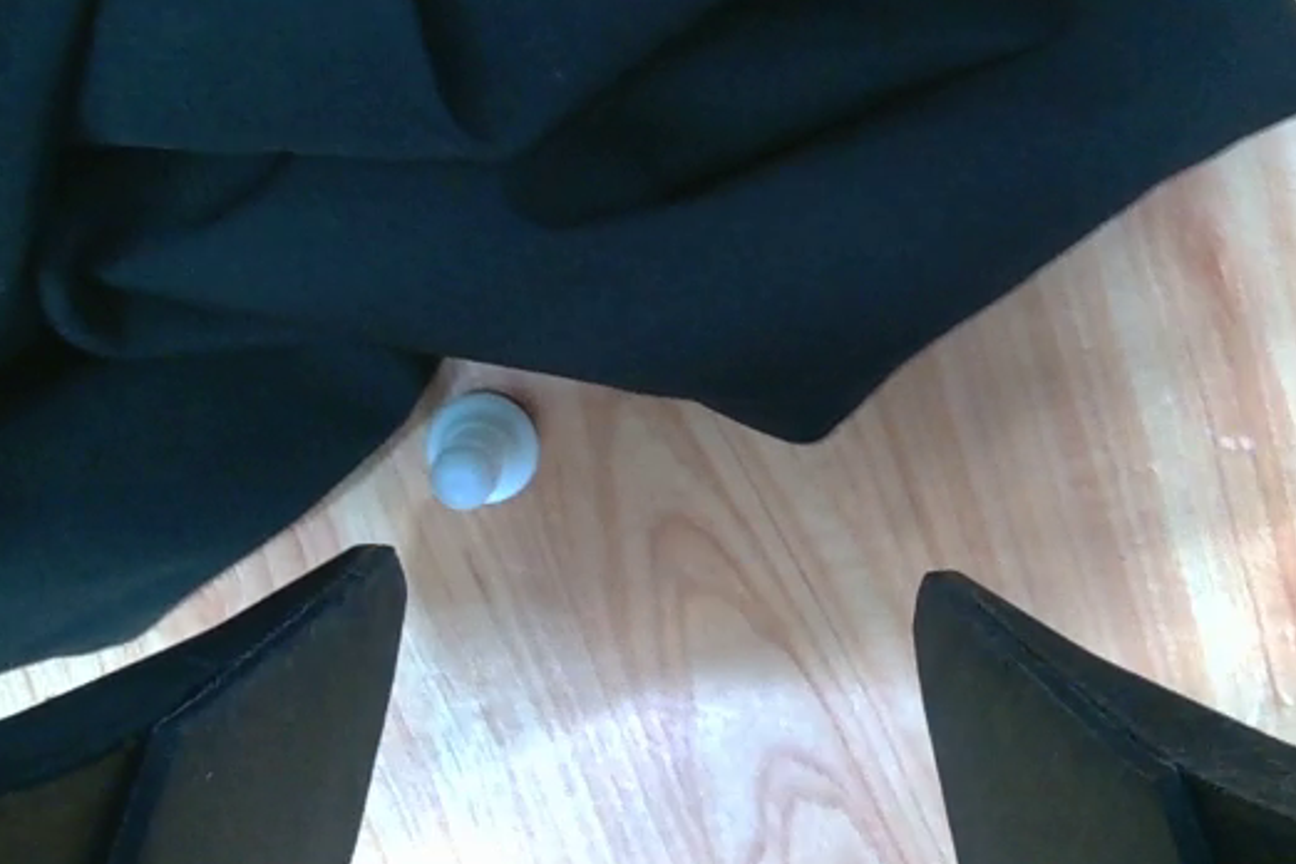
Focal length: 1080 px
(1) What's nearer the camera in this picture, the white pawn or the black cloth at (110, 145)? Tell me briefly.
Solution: The black cloth, by the look of it.
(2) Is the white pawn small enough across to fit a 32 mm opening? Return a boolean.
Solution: true
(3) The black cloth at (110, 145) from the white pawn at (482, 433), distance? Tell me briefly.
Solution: I'd say 63 mm.
